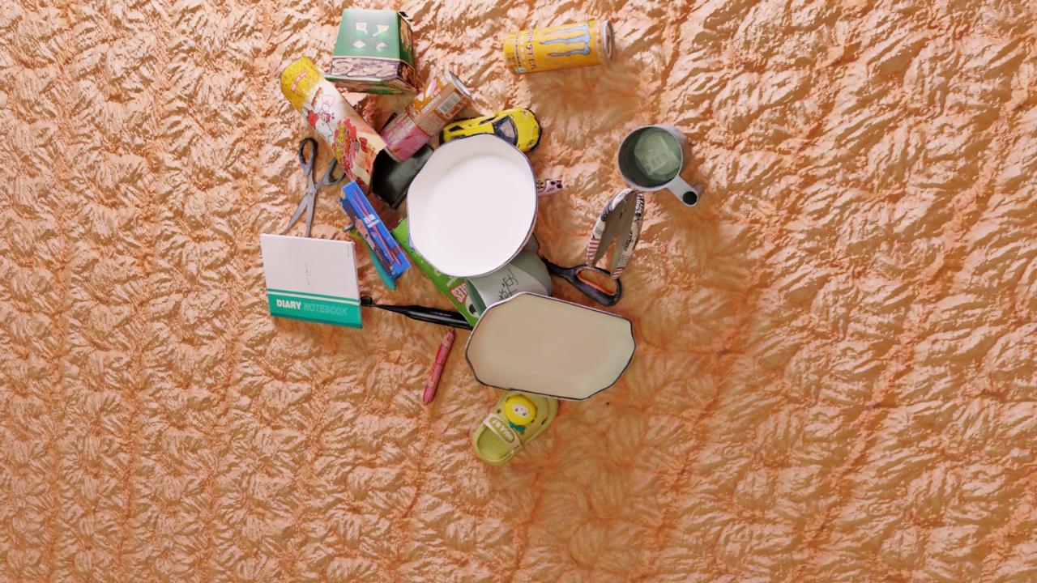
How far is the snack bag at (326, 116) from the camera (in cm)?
113.6
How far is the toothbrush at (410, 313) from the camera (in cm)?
121.5
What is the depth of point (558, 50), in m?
0.99
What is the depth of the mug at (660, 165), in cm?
98.3
